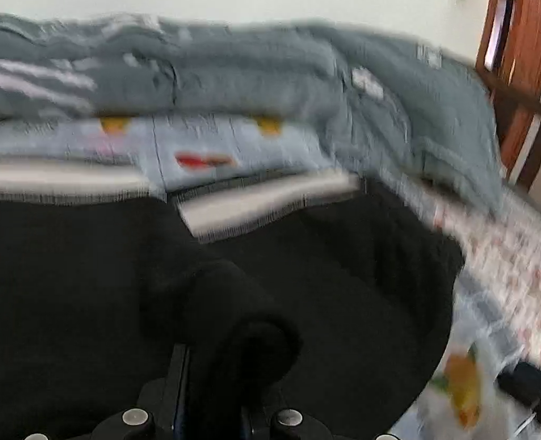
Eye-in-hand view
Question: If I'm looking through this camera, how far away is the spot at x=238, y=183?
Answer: 30.4 centimetres

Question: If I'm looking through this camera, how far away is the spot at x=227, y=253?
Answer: 23.7 centimetres

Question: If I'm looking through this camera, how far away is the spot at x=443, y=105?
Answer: 53.2 centimetres

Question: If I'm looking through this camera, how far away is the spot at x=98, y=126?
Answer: 41.1 centimetres

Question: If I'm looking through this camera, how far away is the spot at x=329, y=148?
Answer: 53.0 centimetres

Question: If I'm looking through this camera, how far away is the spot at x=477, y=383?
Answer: 20.2 centimetres

